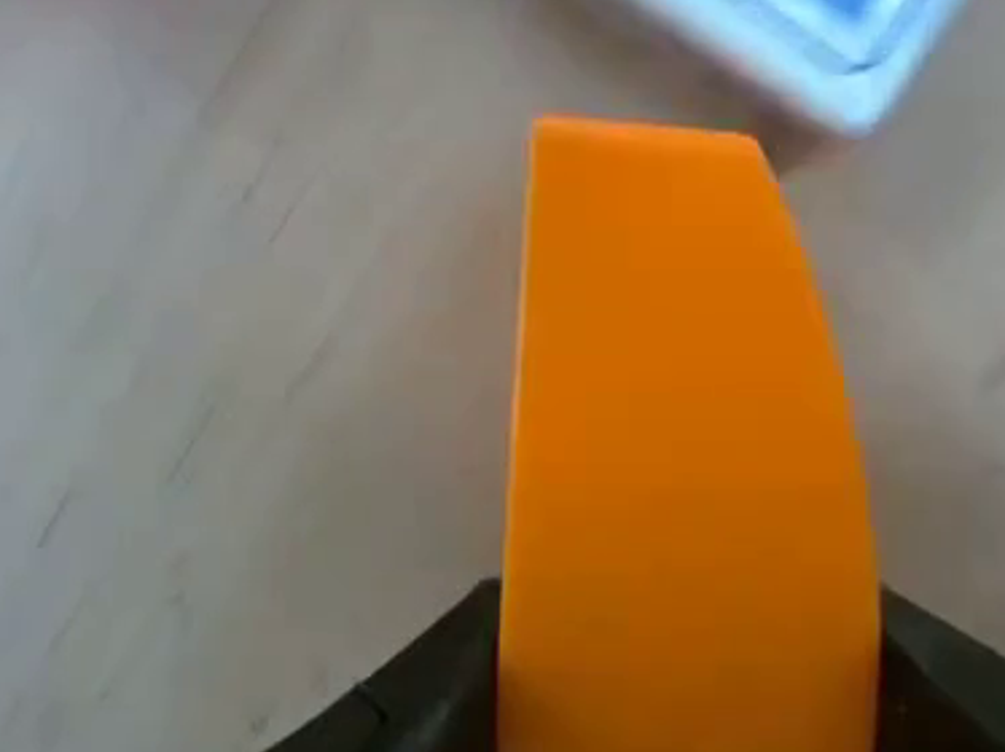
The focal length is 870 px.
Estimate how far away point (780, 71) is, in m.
0.09
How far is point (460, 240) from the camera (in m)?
0.10
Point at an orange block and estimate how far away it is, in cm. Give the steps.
Pixel: (689, 573)
Opposite edges: (509, 526), (869, 526)
Size in pixels = 869 - 509 = 360 px
Real size ~ 3.2 cm
Depth = focal length * real size / size in pixels = 870 * 3.2 / 360 = 7.7 cm
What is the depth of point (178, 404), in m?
0.11
